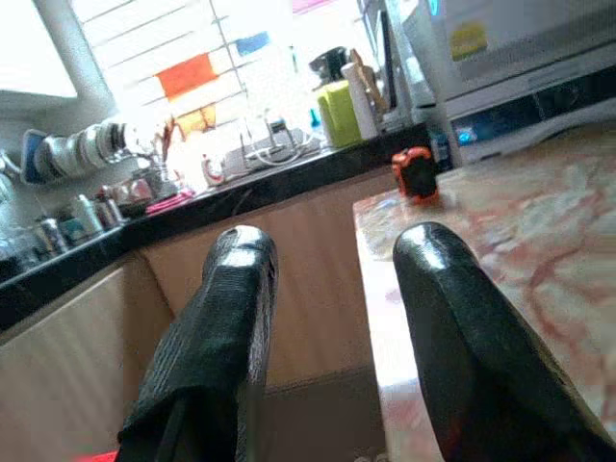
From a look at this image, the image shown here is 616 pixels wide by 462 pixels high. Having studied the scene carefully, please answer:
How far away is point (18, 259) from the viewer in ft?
3.680

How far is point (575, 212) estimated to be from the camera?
41.2 centimetres

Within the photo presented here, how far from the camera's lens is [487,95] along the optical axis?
3.008ft

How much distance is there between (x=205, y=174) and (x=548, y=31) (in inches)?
47.82

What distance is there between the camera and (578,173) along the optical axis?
0.521 meters

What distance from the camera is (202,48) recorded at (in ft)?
4.897

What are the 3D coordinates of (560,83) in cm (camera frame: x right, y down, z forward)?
(56.3, -33.7, 87.9)

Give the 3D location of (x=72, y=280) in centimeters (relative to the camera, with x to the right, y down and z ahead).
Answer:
(-61.6, 12.6, 99.4)

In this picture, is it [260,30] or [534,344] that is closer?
[534,344]

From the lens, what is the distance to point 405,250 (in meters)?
0.100

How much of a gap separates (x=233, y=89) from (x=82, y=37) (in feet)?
2.018

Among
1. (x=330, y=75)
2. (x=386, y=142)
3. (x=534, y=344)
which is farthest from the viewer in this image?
(x=330, y=75)

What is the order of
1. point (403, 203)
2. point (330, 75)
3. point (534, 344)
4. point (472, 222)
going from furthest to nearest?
point (330, 75) → point (403, 203) → point (472, 222) → point (534, 344)

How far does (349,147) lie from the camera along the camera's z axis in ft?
3.517

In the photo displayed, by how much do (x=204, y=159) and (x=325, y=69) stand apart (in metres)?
0.609

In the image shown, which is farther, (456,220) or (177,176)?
(177,176)

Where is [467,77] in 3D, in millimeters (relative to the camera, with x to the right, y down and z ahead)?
(365, -363, 914)

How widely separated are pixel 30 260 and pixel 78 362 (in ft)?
1.504

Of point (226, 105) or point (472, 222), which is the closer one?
point (472, 222)

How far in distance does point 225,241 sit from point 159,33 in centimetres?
169.4

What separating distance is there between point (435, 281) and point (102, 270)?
120.8 cm

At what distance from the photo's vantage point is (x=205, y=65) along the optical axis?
4.939ft

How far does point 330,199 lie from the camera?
3.657 ft
